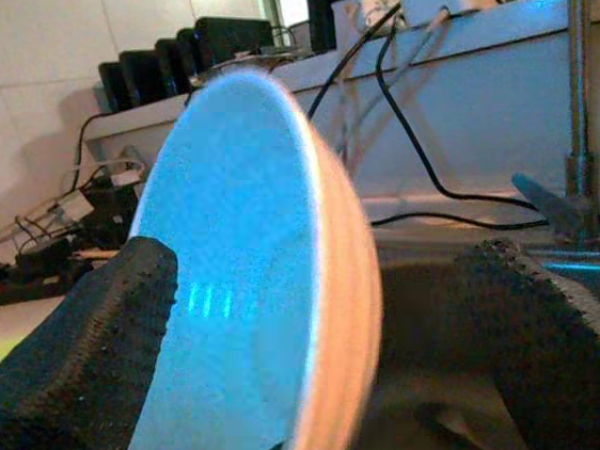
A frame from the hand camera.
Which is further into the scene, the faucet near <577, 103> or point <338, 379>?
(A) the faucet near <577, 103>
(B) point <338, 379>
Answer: (A) the faucet near <577, 103>
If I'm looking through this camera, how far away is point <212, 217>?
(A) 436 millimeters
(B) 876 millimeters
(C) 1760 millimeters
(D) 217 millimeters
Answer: (D) 217 millimeters
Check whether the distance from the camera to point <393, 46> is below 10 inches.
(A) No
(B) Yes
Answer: (A) No
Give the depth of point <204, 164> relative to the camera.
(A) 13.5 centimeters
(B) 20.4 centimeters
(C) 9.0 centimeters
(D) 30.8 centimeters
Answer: (B) 20.4 centimeters
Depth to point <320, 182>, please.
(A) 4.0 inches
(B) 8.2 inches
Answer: (A) 4.0 inches
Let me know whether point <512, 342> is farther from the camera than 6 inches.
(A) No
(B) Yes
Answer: (A) No
